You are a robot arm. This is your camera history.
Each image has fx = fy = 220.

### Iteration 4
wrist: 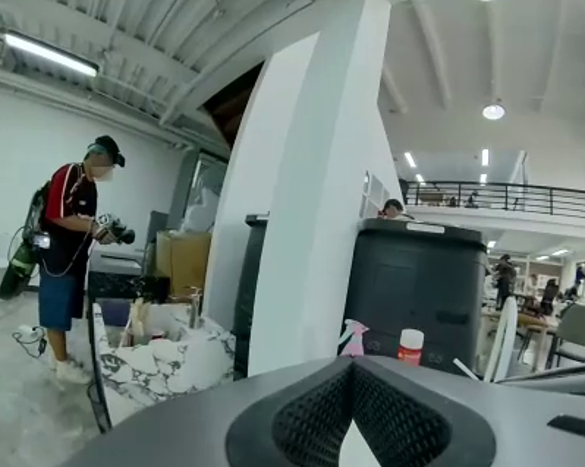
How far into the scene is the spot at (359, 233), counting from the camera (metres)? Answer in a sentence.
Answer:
In camera coordinates, the spot at (359, 233) has a depth of 0.85 metres.

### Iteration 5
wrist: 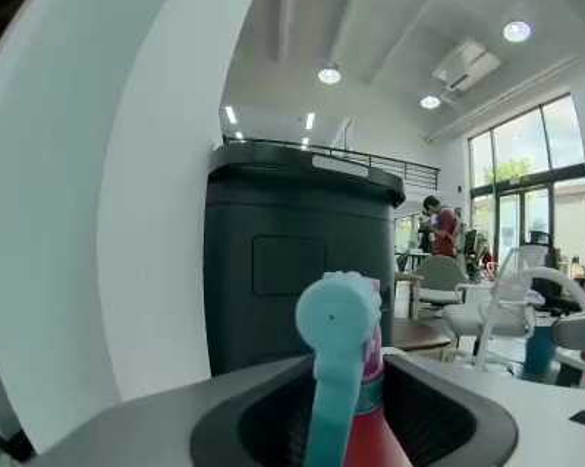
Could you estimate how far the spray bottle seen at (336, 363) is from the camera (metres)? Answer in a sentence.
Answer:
Seen from the camera, the spray bottle seen at (336, 363) lies at a depth of 0.07 metres.
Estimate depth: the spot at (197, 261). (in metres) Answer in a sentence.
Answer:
From the lens, the spot at (197, 261) is about 0.36 metres away.
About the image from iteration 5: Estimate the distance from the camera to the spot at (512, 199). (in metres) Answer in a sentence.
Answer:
The spot at (512, 199) has a depth from the camera of 3.57 metres.
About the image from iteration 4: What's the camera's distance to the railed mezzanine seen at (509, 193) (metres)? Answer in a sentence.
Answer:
In camera coordinates, the railed mezzanine seen at (509, 193) has a depth of 4.01 metres.
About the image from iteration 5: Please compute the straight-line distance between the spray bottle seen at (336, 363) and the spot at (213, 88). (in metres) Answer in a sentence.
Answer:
The actual distance between the spray bottle seen at (336, 363) and the spot at (213, 88) is close to 0.42 metres.
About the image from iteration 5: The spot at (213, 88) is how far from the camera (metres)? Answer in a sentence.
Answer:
The spot at (213, 88) lies at roughly 0.34 metres from the camera.
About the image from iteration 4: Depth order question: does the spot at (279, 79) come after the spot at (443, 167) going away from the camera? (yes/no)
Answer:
No
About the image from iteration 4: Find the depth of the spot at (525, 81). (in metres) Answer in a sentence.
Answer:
The camera is separated from the spot at (525, 81) by 2.54 metres.
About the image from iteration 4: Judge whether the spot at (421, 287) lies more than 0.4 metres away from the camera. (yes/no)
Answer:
Yes
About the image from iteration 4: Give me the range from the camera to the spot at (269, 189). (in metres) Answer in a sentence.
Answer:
Relative to the camera, the spot at (269, 189) sits at a depth of 1.70 metres.
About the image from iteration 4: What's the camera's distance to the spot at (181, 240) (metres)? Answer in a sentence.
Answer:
The distance between the lens and the spot at (181, 240) is 1.47 metres.
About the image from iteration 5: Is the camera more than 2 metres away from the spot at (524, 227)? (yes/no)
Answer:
Yes
